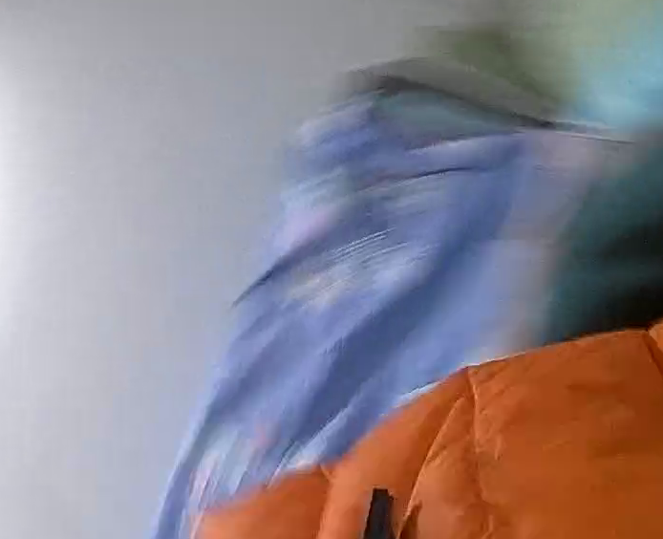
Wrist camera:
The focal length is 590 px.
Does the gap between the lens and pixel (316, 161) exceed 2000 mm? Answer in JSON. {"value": false}
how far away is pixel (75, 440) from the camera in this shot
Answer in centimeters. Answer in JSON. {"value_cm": 145.2}
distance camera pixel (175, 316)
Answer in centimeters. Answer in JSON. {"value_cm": 144.1}
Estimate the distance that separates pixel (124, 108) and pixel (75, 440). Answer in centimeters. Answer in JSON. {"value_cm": 89.3}
